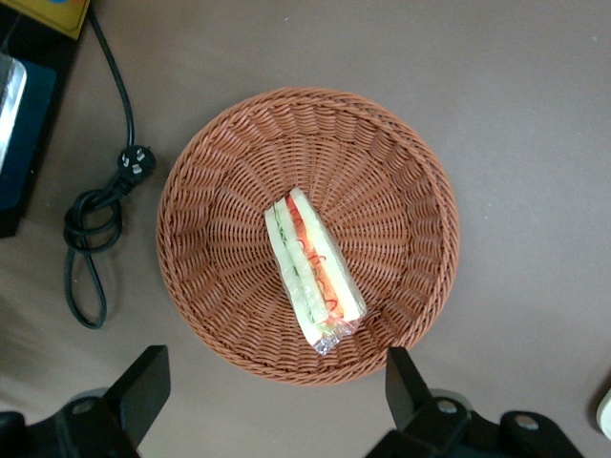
Q1. i need the depth for the sandwich
Report lengths in inches.
A1. 12.5 inches.

Q2. i need the depth for the basket
Report lengths in inches.
A2. 15.9 inches.

Q3. How wide must the gripper open to fit around the basket, in inches?
A3. 11.3 inches.

